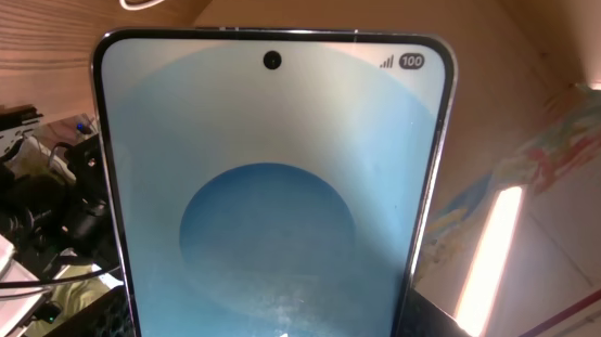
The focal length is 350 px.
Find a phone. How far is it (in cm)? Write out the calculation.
Location: (272, 126)
Edges: (112, 201), (427, 201)
Size in the image = 427 - 112 = 315 px
Real size ≈ 7.0 cm
Depth = focal length · real size / size in the image = 350 · 7.0 / 315 = 7.8 cm
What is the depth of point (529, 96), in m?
0.803
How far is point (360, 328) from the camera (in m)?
0.090
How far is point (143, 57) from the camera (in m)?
0.069
